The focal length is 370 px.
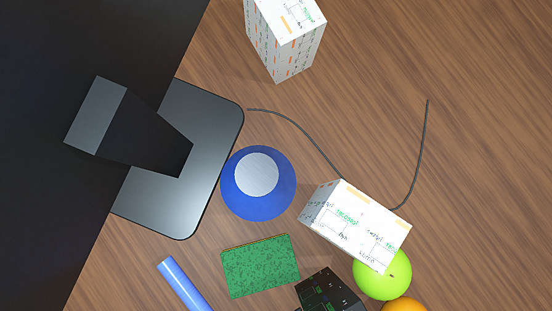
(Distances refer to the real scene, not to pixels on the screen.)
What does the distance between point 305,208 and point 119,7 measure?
0.352 m

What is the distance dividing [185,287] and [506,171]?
1.667ft

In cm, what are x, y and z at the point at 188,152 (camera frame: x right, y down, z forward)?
(-12.6, -0.5, 53.1)

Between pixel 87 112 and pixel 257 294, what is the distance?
36.4 centimetres

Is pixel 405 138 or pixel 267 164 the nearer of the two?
pixel 267 164

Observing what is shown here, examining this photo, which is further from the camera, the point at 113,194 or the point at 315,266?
the point at 315,266

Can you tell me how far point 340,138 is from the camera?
56.1 cm

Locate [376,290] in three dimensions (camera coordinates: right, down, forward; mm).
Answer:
(130, 173, 472)

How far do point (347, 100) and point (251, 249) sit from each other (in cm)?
26.7

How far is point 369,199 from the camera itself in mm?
395

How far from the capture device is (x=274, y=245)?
0.509 meters

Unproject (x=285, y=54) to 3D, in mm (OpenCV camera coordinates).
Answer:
(12, -127, 461)

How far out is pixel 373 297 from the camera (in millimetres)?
485

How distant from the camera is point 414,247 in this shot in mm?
545

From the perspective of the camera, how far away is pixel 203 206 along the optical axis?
1.741ft

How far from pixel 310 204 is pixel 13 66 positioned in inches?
14.68

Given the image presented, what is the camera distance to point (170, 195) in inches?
20.90

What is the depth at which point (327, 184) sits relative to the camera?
47.1cm

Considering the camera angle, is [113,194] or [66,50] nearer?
[66,50]

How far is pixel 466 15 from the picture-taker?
59.4 centimetres

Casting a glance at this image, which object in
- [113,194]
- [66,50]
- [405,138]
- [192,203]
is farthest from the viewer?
[405,138]

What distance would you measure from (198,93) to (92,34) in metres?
0.299

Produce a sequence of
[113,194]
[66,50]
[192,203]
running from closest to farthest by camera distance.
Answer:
[66,50] → [113,194] → [192,203]
